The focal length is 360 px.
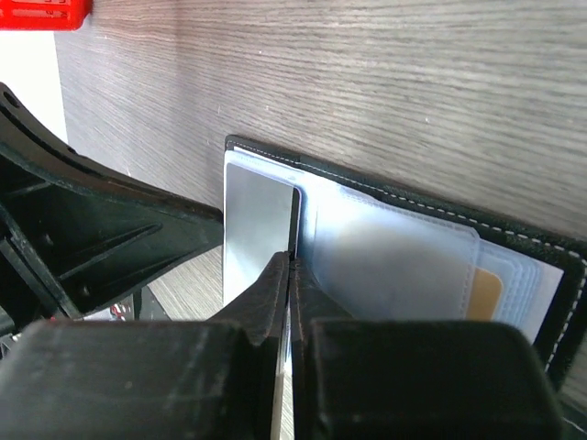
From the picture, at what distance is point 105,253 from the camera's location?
163mm

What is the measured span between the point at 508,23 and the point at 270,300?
87 millimetres

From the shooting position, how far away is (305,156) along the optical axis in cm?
14.2

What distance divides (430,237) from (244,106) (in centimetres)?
10.8

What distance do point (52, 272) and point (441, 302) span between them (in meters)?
0.152

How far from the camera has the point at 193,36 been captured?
0.641 feet

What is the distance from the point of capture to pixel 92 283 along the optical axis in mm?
170

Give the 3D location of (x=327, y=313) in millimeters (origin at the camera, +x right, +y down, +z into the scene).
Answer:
(8, 23, 86)

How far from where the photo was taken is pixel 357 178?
0.404 ft

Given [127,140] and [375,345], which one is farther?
[127,140]

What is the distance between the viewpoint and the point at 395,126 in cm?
10.9

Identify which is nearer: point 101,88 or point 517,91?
point 517,91

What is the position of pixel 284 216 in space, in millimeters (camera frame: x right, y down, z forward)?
(-4, -1, 151)

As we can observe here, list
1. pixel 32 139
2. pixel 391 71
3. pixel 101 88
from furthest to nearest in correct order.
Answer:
pixel 101 88
pixel 32 139
pixel 391 71

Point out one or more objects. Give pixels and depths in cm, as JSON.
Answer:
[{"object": "grey card", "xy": [261, 229], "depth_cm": 16.4}, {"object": "gold card", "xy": [487, 295], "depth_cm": 9.4}]

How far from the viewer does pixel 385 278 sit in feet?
0.386

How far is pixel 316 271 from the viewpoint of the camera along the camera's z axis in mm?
143

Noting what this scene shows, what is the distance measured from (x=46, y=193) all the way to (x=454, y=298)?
0.157 m
